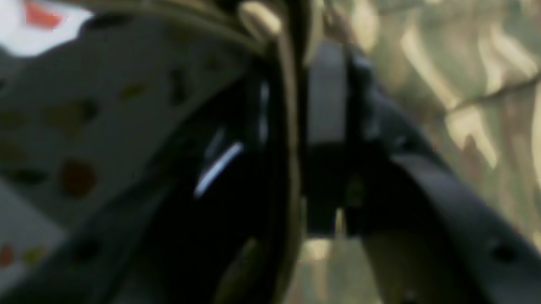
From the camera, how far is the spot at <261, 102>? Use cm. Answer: About 9.8 centimetres.
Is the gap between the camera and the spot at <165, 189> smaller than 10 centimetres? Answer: yes
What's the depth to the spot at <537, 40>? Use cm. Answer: Looks like 21.6 centimetres.
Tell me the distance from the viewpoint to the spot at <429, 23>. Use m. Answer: It's roughly 0.198 metres from the lens.
